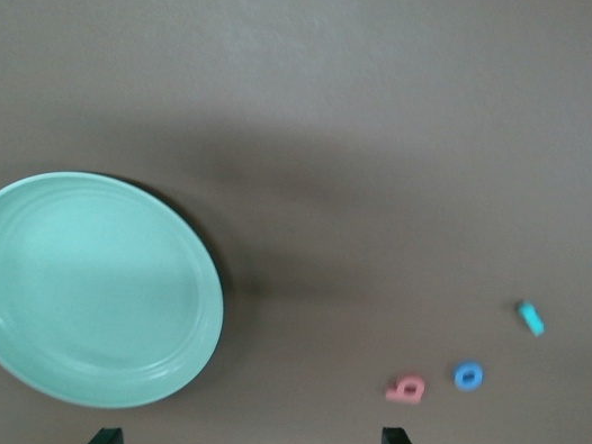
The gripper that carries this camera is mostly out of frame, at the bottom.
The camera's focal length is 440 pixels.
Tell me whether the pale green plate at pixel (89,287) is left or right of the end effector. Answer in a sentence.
Relative to the gripper, the pale green plate at pixel (89,287) is on the left.
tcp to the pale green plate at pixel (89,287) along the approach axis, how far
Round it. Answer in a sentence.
Only counting the approach direction, the pale green plate at pixel (89,287) is forward of the fingertip plane by 19 centimeters.
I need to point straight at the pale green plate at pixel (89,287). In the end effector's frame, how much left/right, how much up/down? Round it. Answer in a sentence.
To center the pale green plate at pixel (89,287) on the tool axis, the gripper moves 14 centimeters left and 3 centimeters up.
